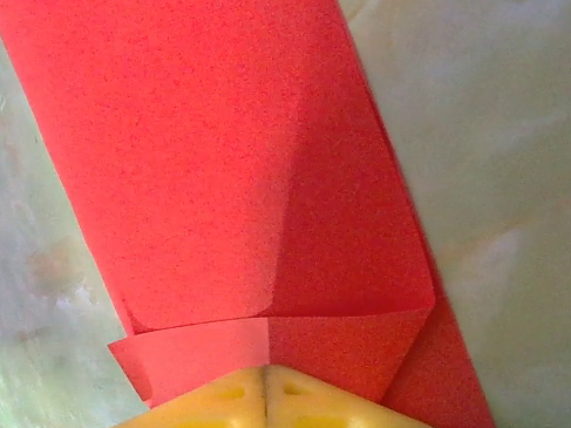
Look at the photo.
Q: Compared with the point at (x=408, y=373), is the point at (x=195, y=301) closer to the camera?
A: No.
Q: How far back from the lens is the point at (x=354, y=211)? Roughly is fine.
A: Approximately 7 cm.
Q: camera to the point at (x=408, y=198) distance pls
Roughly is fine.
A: Approximately 6 cm.
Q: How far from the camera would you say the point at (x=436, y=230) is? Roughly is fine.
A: Approximately 6 cm.
